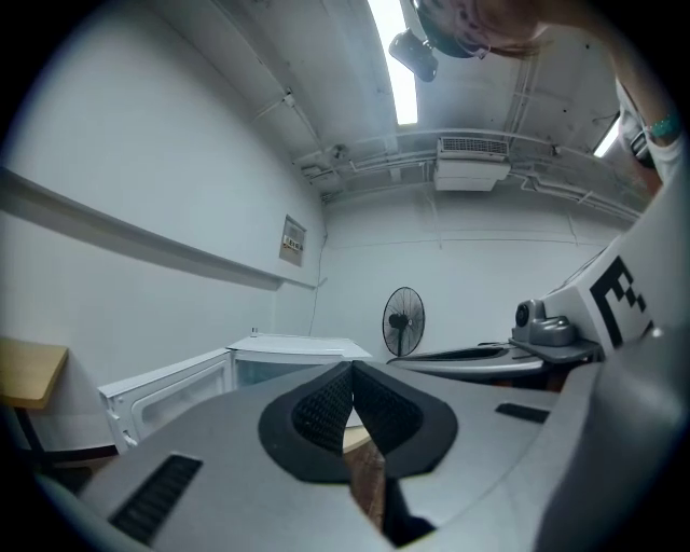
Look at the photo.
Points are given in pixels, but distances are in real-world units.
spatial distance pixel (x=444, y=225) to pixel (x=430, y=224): 0.20 meters
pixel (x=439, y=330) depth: 1.79 meters
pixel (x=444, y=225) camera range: 2.04 meters
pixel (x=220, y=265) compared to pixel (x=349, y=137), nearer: Pixel (x=220, y=265)
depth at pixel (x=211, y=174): 0.92 meters
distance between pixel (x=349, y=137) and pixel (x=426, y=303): 2.27 meters
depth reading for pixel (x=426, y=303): 1.92 meters
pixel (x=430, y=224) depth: 2.11 meters
